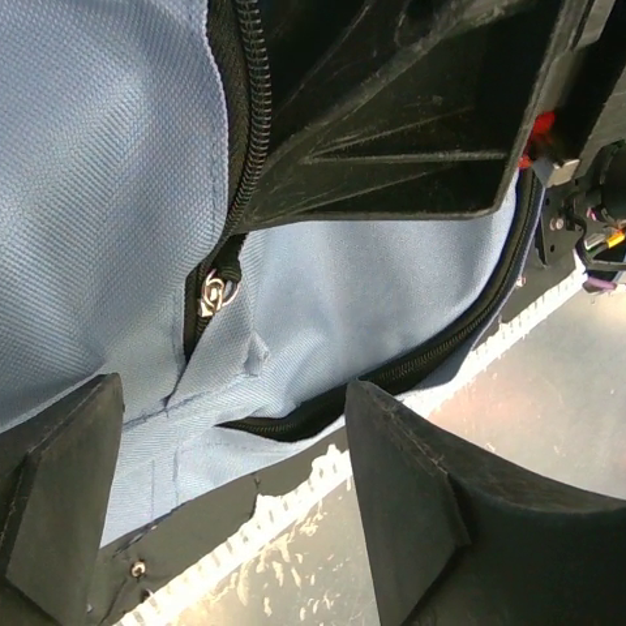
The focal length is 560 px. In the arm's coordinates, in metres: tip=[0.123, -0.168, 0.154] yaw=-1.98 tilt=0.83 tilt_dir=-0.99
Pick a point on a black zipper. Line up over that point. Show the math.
Black zipper: at (258, 155)
Where the gripper would land: (182, 358)
Gap right in the picture ≈ -0.001 m
Gap up in the picture ≈ 0.057 m
Picture right, in the arm's axes = (cos(yaw), sin(yaw)) = (cos(-1.98), sin(-1.98)) = (-0.398, -0.917)
Picture up, in the arm's axes = (-sin(yaw), cos(yaw)) = (0.917, -0.398)
Move = gap right × picture right + gap up × picture up = -0.001 × (-0.398, -0.917) + 0.057 × (0.917, -0.398) = (0.053, -0.022) m
New position = tip + move = (0.123, -0.168) + (0.053, -0.022) = (0.176, -0.190) m
Distance to move = √(0.053² + (-0.022)²) = 0.057 m
Already lined up (within 0.02 m)? 0.057 ≥ 0.02, so no
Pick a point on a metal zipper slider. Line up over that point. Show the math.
Metal zipper slider: at (219, 292)
Where the gripper would land: (182, 358)
Gap right in the picture ≈ 0.007 m
Gap up in the picture ≈ 0.021 m
Picture right, in the arm's axes = (cos(yaw), sin(yaw)) = (cos(-1.98), sin(-1.98)) = (-0.398, -0.917)
Picture up, in the arm's axes = (-sin(yaw), cos(yaw)) = (0.917, -0.398)
Move = gap right × picture right + gap up × picture up = 0.007 × (-0.398, -0.917) + 0.021 × (0.917, -0.398) = (0.016, -0.015) m
New position = tip + move = (0.123, -0.168) + (0.016, -0.015) = (0.139, -0.183) m
Distance to move = √(0.016² + (-0.015)²) = 0.022 m
Already lined up (within 0.02 m)? 0.022 ≥ 0.02, so no
